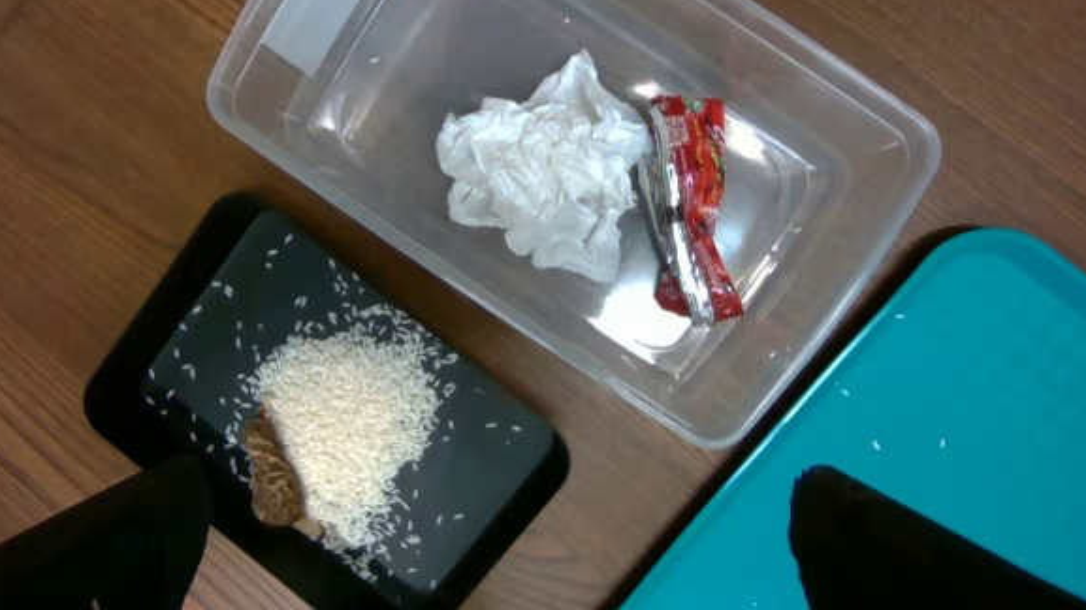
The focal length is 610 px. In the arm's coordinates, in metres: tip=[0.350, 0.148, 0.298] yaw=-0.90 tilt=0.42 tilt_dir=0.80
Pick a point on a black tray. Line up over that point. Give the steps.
Black tray: at (490, 475)
Where the gripper would land: (526, 325)
Offset right in the picture ≈ -0.025 m
Offset up in the picture ≈ -0.113 m
Picture right, in the arm's axes = (cos(yaw), sin(yaw)) = (cos(-0.90), sin(-0.90)) = (0.622, -0.783)
Picture up, in the arm's axes = (-sin(yaw), cos(yaw)) = (0.783, 0.622)
Move = offset right × picture right + offset up × picture up = -0.025 × (0.622, -0.783) + (-0.113) × (0.783, 0.622) = (-0.104, -0.051) m
Target = tip + move = (0.350, 0.148) + (-0.104, -0.051) = (0.246, 0.097) m
Length of the move = √((-0.104)² + (-0.051)²) = 0.116 m
Lined up already (within 0.02 m)? 0.116 ≥ 0.02, so no
